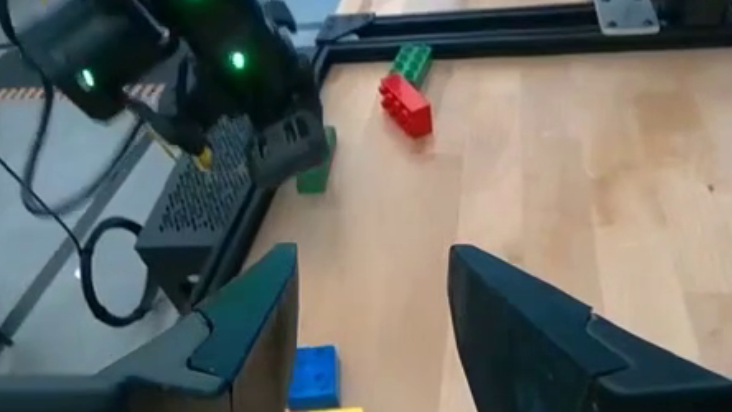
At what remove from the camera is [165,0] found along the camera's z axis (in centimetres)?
30.9

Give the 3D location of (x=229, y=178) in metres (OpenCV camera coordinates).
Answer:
(-0.232, -0.047, 0.895)

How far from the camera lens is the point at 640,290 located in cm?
35.0

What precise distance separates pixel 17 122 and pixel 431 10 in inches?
92.60

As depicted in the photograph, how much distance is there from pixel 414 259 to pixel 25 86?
2834 mm

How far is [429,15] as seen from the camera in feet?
2.012

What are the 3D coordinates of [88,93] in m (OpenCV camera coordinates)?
(-0.169, -0.069, 0.310)

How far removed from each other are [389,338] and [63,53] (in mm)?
265

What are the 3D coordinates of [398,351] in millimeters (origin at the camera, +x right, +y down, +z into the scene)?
(20, 92, 344)

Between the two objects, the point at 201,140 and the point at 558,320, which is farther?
the point at 201,140

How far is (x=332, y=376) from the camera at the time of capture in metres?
0.318

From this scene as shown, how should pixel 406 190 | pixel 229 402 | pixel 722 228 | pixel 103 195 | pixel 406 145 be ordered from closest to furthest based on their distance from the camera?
pixel 229 402
pixel 722 228
pixel 406 190
pixel 406 145
pixel 103 195

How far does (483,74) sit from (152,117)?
0.334m

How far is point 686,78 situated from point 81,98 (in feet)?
1.624

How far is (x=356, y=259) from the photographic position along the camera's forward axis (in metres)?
0.400

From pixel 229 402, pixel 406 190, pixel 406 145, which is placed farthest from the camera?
pixel 406 145

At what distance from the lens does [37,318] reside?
4.894 feet

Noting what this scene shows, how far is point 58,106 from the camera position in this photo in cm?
235.4

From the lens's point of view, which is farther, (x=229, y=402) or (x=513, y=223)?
(x=513, y=223)

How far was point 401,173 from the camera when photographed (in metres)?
0.457

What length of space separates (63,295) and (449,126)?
147.2 centimetres

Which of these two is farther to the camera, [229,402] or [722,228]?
[722,228]

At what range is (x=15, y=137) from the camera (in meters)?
2.220
